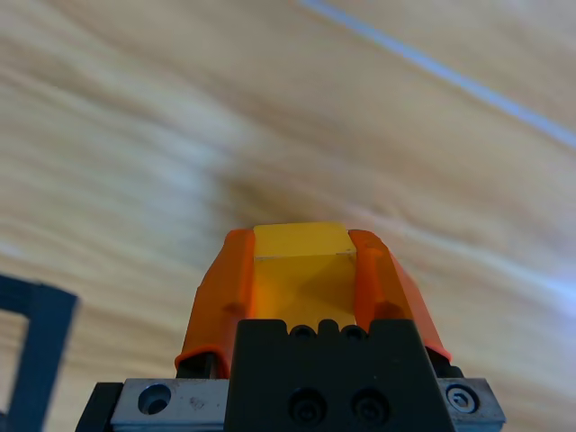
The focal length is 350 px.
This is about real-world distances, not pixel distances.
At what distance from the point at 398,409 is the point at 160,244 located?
128 mm

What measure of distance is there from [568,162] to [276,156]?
0.469ft

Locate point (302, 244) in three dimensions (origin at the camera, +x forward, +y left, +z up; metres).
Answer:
(0.136, -0.006, -0.008)

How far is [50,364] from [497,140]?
0.803 feet

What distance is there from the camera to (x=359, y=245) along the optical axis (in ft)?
0.433

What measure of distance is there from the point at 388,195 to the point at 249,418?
4.98 inches

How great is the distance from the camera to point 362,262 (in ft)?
0.409

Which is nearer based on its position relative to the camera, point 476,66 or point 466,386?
point 466,386

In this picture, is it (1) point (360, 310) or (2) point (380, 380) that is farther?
(1) point (360, 310)

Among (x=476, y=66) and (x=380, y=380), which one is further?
(x=476, y=66)

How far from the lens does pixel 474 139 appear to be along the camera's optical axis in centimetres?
16.1

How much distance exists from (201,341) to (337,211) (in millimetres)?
95

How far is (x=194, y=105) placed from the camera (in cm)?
14.3

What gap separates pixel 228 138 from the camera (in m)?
0.148

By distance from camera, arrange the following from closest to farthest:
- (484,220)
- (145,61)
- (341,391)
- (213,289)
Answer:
(341,391) < (213,289) < (145,61) < (484,220)

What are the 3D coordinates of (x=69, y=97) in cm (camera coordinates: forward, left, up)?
(13.6, 8.5, 4.9)

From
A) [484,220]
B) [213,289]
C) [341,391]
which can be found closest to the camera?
[341,391]

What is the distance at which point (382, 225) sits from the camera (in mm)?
171

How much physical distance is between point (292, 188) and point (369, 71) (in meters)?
0.058

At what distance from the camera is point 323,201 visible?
0.536 ft

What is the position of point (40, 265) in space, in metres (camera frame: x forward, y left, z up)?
(0.158, 0.113, -0.019)

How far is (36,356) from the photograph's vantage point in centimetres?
17.5

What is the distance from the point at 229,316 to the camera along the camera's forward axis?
98mm
